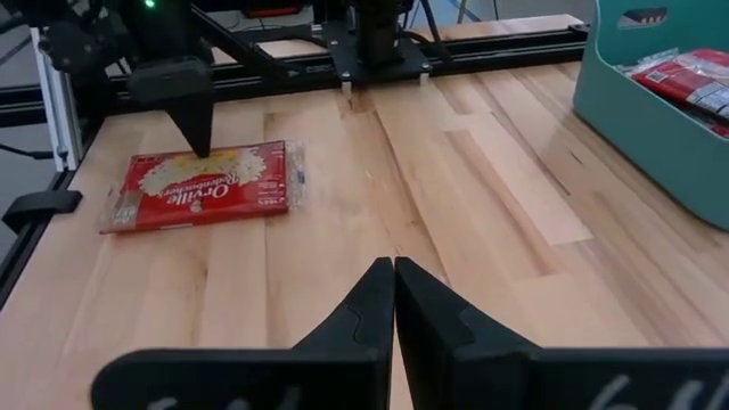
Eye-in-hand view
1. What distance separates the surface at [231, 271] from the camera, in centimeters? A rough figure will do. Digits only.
29
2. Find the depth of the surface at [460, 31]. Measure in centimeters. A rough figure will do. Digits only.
64
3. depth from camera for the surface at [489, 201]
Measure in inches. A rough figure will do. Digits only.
13
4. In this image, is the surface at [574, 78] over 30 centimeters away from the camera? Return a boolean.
True
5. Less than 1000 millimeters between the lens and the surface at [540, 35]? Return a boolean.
True
